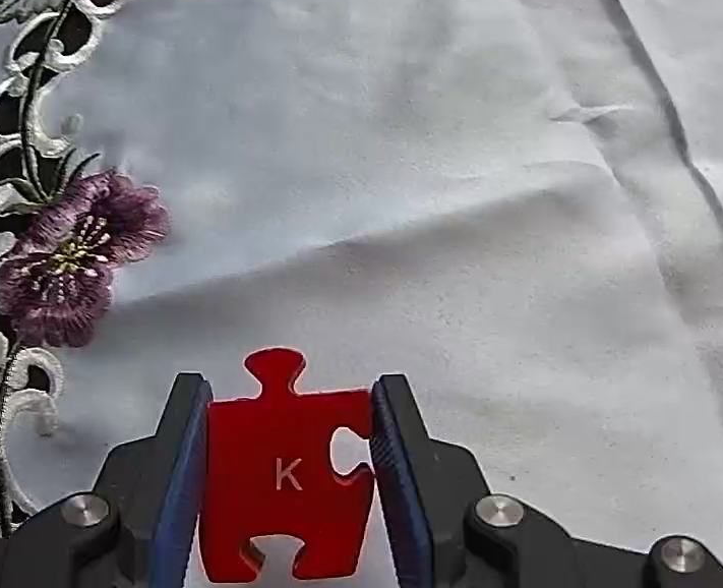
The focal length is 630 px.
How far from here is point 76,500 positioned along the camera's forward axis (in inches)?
3.06

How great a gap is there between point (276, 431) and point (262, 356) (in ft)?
0.054

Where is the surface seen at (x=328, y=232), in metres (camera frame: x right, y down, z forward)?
(-0.009, -0.017, 0.174)

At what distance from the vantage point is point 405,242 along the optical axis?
17.2cm

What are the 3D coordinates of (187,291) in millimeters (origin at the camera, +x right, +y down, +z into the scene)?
(-48, 0, 169)

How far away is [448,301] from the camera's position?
0.546 ft

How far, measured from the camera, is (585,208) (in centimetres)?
17.4

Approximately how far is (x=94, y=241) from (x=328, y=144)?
0.077m

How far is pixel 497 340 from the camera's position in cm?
16.2

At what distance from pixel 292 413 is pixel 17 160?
142 mm

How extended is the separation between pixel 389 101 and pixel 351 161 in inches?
1.00

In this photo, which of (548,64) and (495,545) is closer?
(495,545)

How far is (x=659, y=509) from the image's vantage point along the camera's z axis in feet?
0.471

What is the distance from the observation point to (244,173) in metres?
0.182

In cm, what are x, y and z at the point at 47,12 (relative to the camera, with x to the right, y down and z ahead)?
(-12.5, -11.2, 21.0)

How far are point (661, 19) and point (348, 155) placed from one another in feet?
0.433

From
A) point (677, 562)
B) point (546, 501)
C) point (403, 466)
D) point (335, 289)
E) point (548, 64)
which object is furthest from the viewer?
point (548, 64)

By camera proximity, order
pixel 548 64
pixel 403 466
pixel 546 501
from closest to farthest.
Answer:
pixel 403 466
pixel 546 501
pixel 548 64

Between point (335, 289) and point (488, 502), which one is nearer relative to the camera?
point (488, 502)

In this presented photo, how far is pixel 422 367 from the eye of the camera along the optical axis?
0.526 ft

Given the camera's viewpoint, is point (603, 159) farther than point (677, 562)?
Yes

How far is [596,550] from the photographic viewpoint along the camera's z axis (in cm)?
8.1

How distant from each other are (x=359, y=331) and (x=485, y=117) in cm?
7.8
